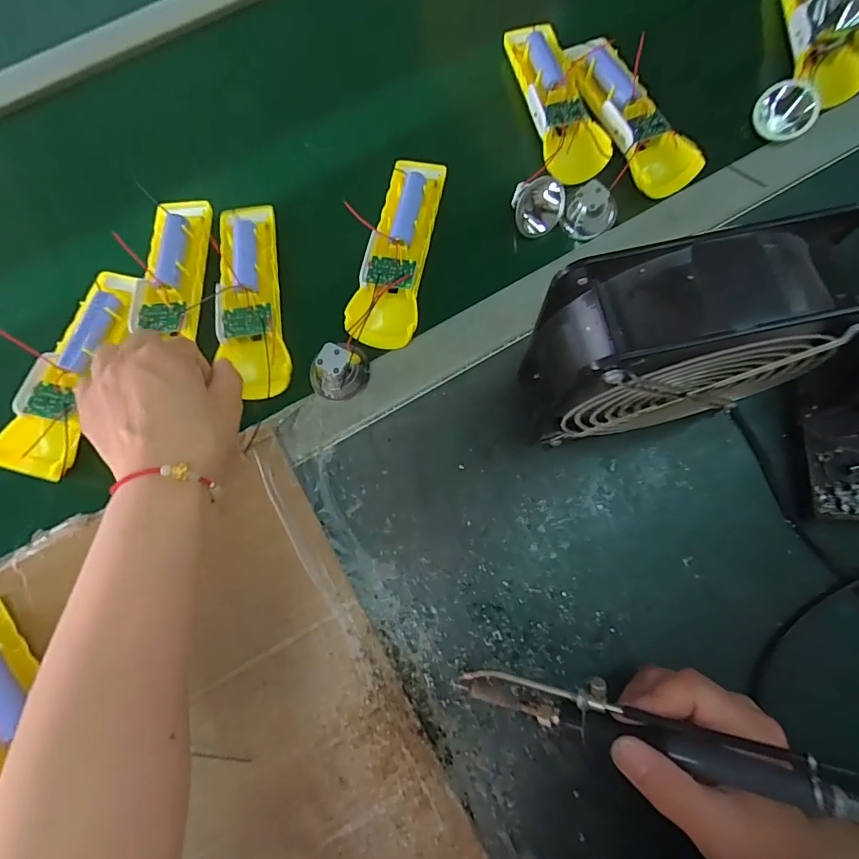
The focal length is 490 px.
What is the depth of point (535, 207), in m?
0.38
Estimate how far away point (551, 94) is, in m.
0.39
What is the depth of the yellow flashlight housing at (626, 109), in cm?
39.2
